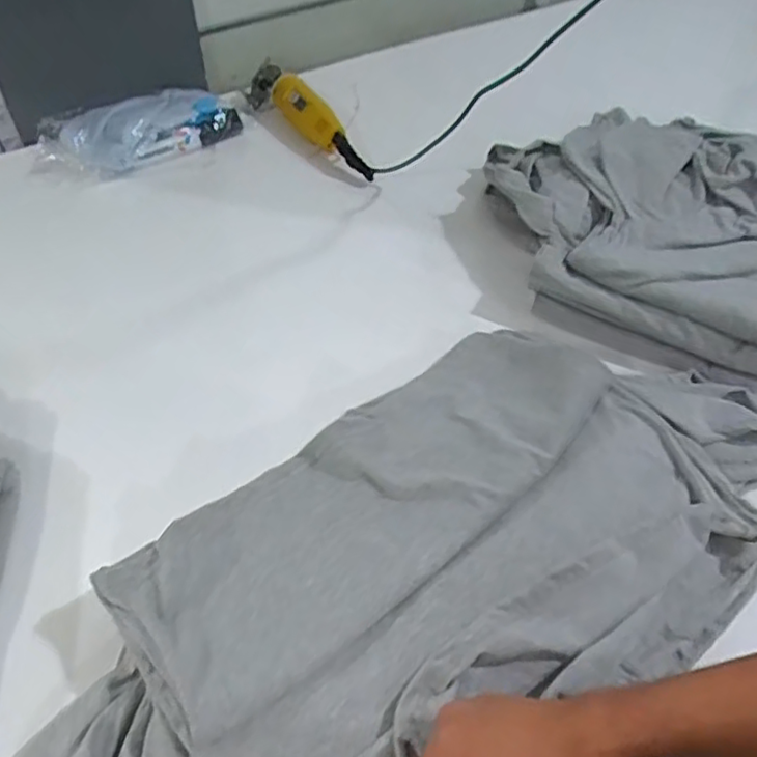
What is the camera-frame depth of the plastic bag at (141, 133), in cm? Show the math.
Opposite edges: (37, 161), (240, 114)
True span across the view: about 32.8 cm
Span in pixels = sqrt((240 - 37)^2 + (161 - 114)^2) = 208 px
Focal length: about 660 px
Distance = focal length * true span / span in pixels = 660 * 32.8 / 208 = 104.1 cm
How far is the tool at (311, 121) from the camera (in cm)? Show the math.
Opposite edges: (247, 93), (375, 174)
True span across the view: about 24.3 cm
Span in pixels = sqrt((375 - 247)^2 + (174 - 93)^2) = 151 px
Distance = focal length * true span / span in pixels = 660 * 24.3 / 151 = 106.2 cm
